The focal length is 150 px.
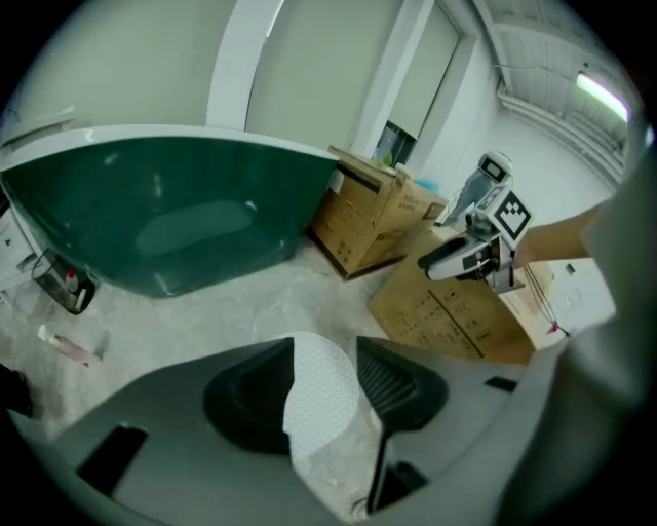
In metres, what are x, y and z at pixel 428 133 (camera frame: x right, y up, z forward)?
(1.070, 1.381, 1.182)

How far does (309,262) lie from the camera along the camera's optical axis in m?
0.821

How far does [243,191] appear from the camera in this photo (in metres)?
0.348

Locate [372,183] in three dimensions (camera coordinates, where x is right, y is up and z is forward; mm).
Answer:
(160, 287, 512)

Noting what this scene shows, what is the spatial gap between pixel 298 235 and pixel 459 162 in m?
2.470

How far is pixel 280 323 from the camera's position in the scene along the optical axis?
0.540 m

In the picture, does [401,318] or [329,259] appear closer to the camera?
[401,318]

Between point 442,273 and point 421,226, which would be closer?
point 442,273

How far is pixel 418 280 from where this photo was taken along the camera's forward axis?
1.555 feet

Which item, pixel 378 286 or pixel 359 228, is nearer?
pixel 359 228

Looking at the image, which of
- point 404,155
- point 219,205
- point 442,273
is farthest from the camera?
point 404,155

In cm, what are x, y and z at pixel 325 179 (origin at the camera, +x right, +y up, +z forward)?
(-0.6, 29.9, 51.4)

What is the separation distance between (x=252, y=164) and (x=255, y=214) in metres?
0.148

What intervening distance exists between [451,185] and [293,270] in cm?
257.4

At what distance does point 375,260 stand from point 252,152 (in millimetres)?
719

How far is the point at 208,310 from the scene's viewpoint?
47.3cm

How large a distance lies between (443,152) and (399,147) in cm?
52.4

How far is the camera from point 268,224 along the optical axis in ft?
1.605

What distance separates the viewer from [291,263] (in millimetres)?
774

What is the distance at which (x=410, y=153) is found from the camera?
4.670 ft

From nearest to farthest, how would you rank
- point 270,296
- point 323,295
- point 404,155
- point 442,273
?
1. point 442,273
2. point 270,296
3. point 323,295
4. point 404,155

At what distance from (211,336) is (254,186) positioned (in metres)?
0.490

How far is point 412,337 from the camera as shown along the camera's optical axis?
20.75 inches
